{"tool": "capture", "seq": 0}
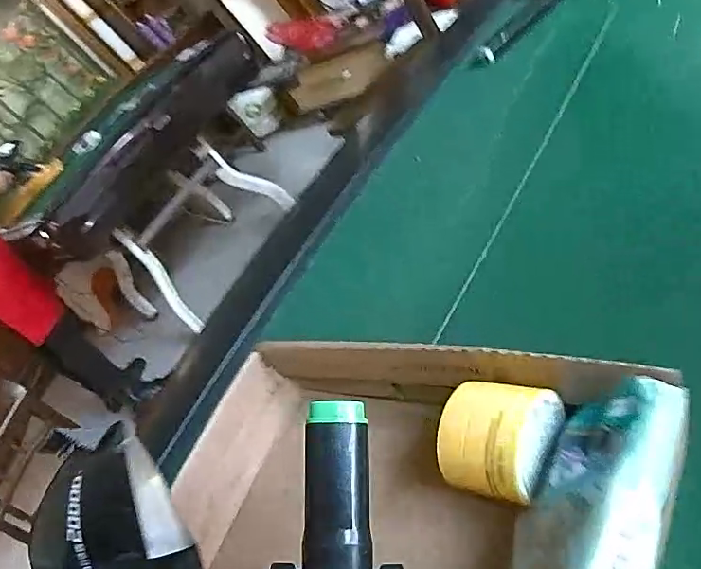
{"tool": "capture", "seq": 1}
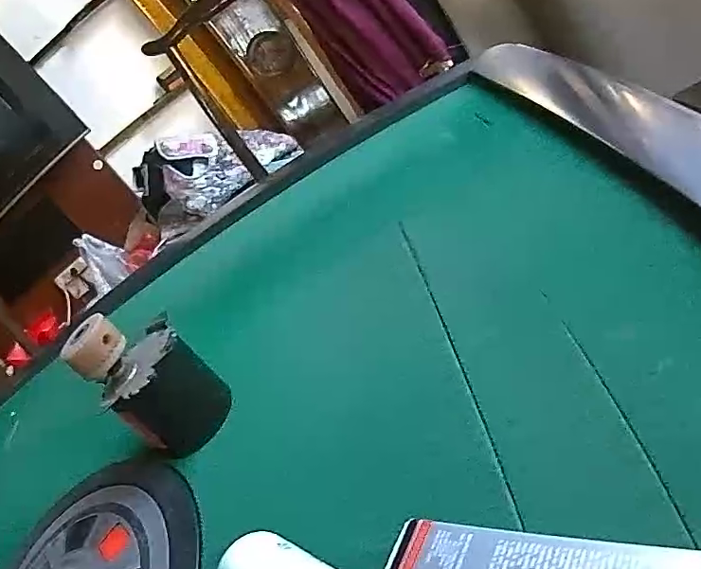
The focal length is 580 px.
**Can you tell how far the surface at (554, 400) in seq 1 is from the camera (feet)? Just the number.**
0.7

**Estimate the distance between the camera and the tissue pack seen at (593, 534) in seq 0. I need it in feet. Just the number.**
0.4

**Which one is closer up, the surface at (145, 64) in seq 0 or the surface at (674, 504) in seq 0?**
surface at (674, 504) in seq 0

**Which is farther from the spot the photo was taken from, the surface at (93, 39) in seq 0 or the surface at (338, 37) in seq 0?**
surface at (93, 39) in seq 0

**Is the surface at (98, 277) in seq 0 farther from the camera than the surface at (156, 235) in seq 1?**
Yes

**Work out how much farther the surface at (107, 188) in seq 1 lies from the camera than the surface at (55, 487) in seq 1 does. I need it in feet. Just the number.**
5.8

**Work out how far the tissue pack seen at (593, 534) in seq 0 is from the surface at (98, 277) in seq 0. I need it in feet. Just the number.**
8.6

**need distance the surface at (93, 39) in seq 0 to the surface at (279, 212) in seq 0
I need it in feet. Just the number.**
5.6

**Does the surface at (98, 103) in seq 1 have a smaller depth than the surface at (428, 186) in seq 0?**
No

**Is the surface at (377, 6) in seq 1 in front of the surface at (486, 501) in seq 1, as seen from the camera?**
No

